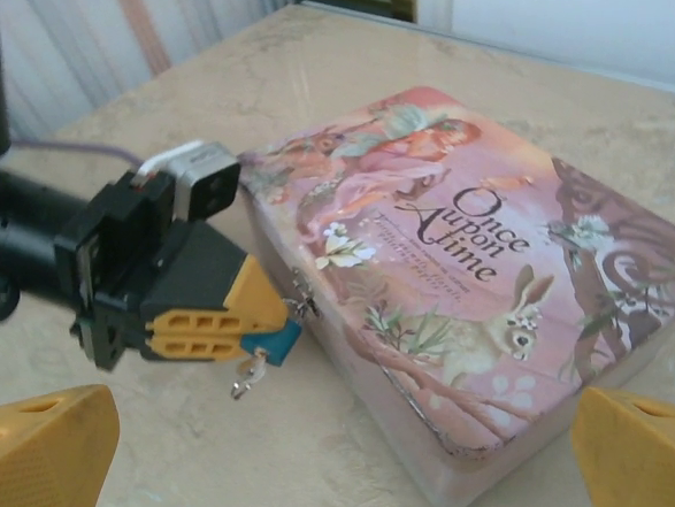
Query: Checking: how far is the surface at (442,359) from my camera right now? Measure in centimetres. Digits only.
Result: 20.7
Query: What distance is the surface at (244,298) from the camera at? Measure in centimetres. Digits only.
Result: 22.3
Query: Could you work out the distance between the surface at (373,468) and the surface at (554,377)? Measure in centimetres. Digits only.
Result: 12.2
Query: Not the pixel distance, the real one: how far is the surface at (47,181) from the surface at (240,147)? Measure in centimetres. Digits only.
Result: 22.8
